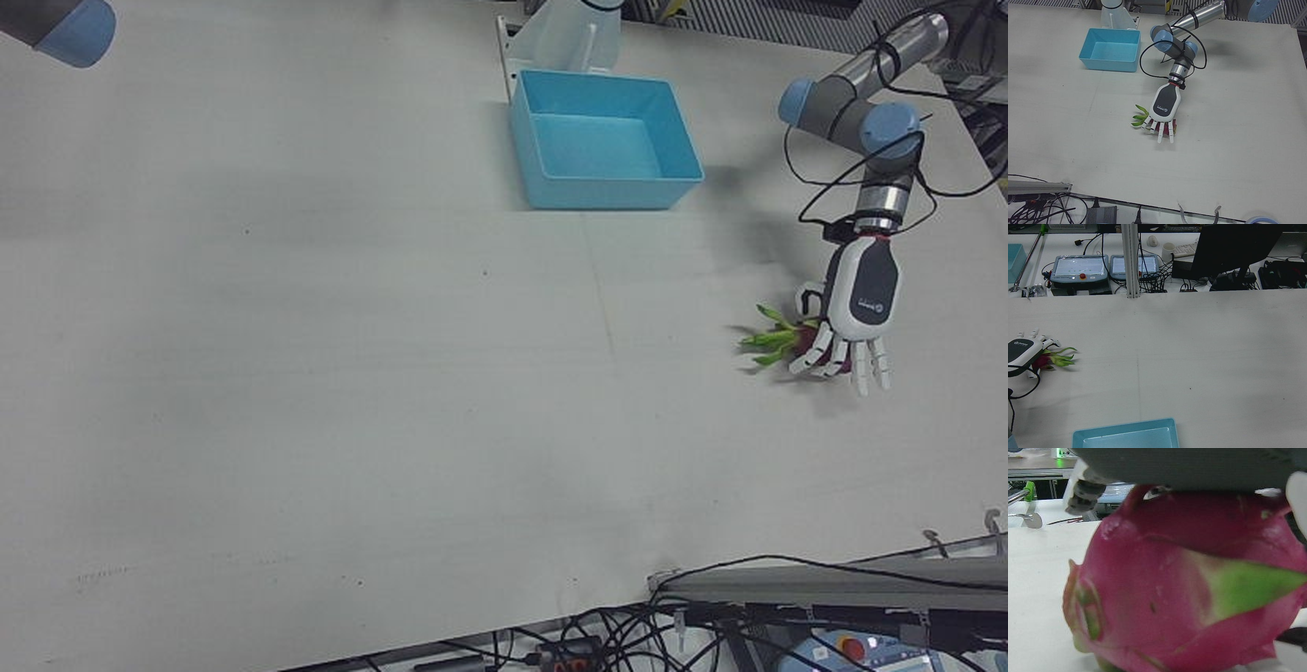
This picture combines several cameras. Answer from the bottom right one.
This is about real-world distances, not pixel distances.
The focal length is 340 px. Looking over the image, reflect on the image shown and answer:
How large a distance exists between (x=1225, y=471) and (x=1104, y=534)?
0.181 feet

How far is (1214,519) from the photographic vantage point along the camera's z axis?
0.375 ft

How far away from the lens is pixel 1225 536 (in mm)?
114

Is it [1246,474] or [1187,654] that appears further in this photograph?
[1187,654]

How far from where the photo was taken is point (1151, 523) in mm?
119

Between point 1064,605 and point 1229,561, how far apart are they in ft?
0.295

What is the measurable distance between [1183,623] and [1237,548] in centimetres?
3.4

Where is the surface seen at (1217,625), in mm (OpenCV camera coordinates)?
(22, 25, 126)

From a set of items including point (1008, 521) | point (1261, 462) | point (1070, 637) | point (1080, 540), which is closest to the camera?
point (1261, 462)

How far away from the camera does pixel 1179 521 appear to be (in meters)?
0.117

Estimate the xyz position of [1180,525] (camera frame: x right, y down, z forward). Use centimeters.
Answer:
(0.8, -1.1, 11.6)

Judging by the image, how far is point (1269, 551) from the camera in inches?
4.49

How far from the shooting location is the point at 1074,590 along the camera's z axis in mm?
151

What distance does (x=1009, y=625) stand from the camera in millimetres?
253

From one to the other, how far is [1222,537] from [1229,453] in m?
0.037

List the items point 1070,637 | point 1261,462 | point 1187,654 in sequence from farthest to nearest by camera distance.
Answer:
point 1070,637 → point 1187,654 → point 1261,462

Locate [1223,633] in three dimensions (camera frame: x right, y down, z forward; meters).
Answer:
(0.026, 0.028, 0.130)

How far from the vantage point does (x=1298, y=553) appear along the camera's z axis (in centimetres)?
11.7

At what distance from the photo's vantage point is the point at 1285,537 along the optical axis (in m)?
0.116

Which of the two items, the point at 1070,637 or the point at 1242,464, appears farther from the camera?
the point at 1070,637

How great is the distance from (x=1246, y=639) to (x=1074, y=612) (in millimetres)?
76

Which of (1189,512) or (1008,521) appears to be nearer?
(1189,512)
